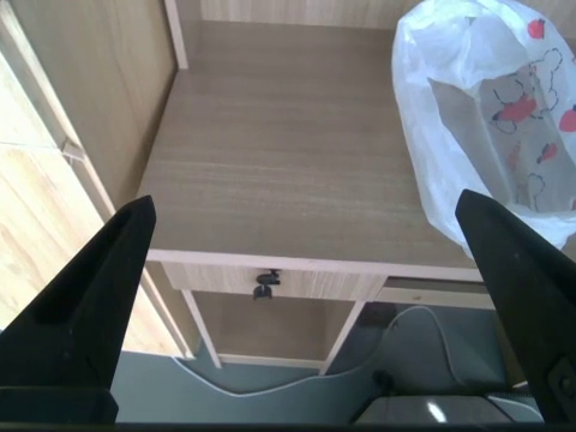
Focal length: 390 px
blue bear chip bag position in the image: can't see any blue bear chip bag
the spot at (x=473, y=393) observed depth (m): 0.997
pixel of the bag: (x=508, y=114)
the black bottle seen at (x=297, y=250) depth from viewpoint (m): not in this picture
